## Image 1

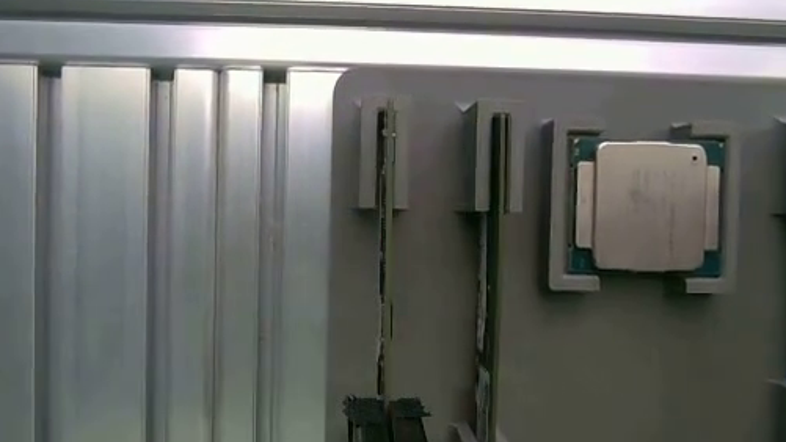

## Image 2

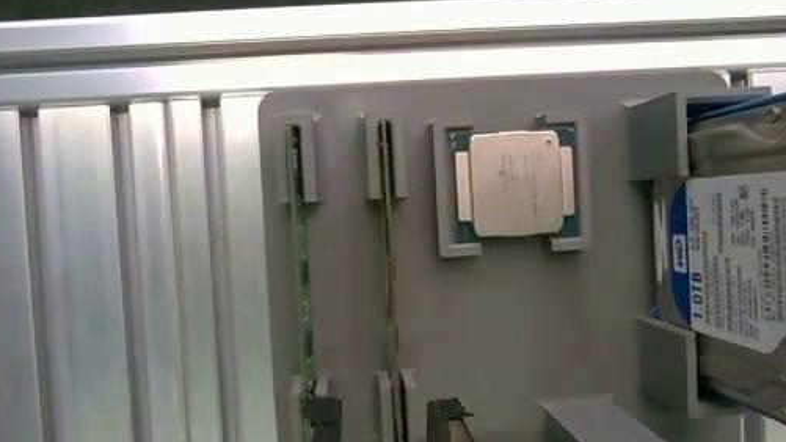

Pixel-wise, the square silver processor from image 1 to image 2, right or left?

Left.

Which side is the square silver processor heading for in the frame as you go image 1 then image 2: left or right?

Left.

